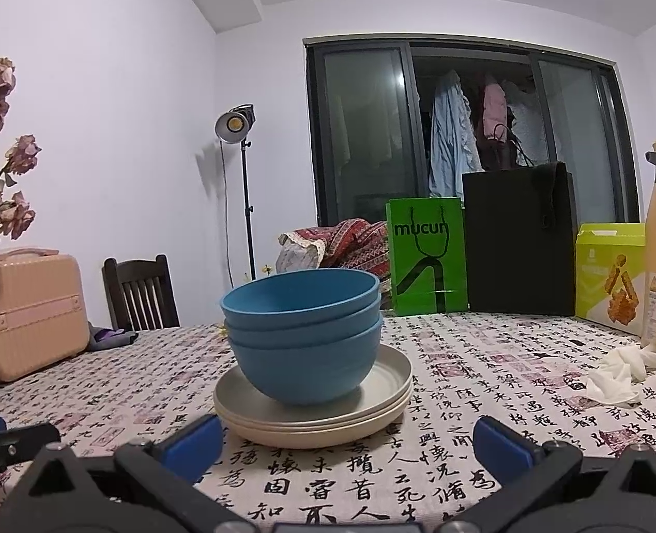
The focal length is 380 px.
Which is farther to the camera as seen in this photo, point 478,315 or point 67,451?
point 478,315

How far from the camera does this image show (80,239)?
1.044 metres

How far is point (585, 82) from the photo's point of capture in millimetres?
2231

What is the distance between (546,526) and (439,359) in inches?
19.40

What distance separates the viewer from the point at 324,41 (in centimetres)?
231.2

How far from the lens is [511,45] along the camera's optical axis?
2.213 m

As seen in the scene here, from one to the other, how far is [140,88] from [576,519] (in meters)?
1.831

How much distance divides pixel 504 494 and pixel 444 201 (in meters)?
0.866

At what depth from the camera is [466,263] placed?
866mm

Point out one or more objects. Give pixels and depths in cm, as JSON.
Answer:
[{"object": "desk", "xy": [503, 400], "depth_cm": 34.0}]

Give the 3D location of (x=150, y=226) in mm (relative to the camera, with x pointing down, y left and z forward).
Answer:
(-192, 747, 1506)

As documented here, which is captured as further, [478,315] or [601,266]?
[478,315]

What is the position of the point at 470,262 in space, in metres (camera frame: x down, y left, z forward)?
(-0.016, -0.330, 0.858)

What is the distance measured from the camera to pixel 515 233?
2.560 feet

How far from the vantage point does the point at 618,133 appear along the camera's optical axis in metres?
2.207

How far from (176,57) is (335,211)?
136.1 cm

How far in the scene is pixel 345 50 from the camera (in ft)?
7.729

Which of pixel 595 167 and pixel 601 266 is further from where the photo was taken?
pixel 595 167
